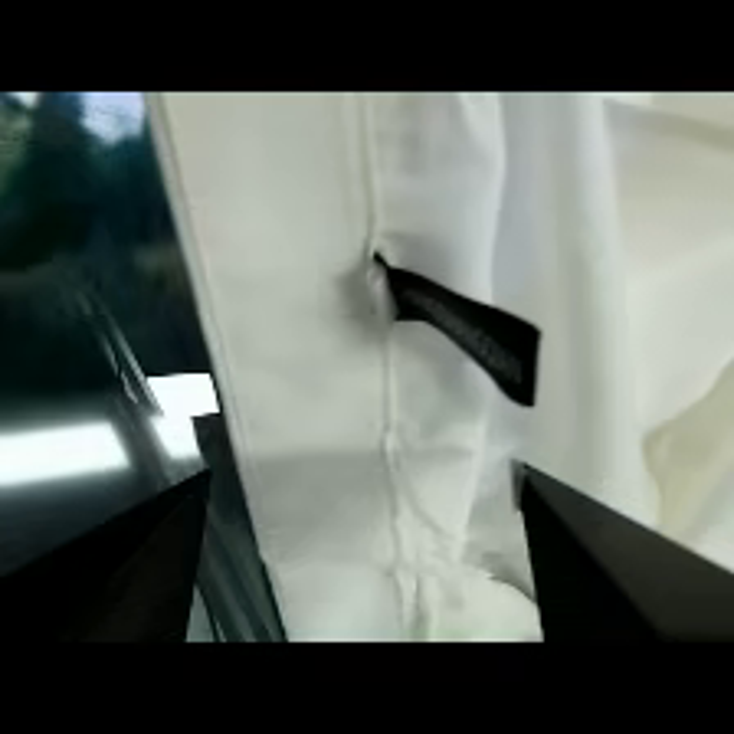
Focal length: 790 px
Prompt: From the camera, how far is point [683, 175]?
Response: 0.226 m.

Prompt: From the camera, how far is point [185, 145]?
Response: 0.156 m.

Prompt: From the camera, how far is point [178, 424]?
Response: 0.186 m.

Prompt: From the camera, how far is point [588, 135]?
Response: 0.200 m.

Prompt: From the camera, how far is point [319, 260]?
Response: 0.184 m.

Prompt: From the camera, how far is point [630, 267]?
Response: 0.233 m.

